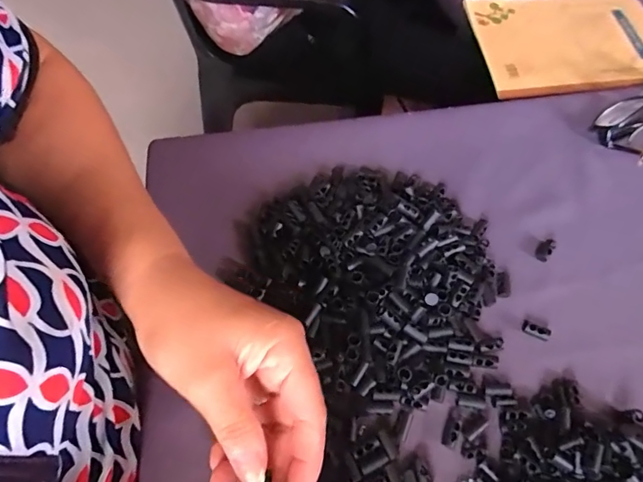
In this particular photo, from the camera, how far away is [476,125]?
404 millimetres

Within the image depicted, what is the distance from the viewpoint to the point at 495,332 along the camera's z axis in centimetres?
31.8

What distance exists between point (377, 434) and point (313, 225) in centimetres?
15.4

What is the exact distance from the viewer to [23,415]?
0.186m

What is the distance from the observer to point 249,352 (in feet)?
0.738

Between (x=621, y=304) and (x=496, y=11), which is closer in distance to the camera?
(x=621, y=304)

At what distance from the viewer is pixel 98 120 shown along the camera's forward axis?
12.06 inches

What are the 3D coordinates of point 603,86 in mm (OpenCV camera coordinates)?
(289, -158, 437)

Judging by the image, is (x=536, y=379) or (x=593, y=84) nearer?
(x=536, y=379)

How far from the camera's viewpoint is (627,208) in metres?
0.369

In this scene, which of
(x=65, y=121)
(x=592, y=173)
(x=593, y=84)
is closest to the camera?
(x=65, y=121)

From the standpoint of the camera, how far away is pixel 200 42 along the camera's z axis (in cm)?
74.7

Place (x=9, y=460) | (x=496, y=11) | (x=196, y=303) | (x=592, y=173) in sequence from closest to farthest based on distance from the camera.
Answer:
(x=9, y=460) < (x=196, y=303) < (x=592, y=173) < (x=496, y=11)

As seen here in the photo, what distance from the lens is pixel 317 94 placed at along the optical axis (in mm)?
710

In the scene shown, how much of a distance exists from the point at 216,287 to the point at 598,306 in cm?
28.7

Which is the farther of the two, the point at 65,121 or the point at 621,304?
the point at 621,304

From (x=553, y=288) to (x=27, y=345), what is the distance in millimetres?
334

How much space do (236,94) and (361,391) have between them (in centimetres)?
62.6

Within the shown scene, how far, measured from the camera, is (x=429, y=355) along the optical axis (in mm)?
303

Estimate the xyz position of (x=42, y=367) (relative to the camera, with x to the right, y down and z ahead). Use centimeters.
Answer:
(-11.7, 5.3, 19.1)

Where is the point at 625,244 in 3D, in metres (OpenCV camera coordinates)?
(0.249, 0.003, 0.351)

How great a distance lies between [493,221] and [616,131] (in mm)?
157

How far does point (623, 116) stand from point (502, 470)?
32.6 centimetres
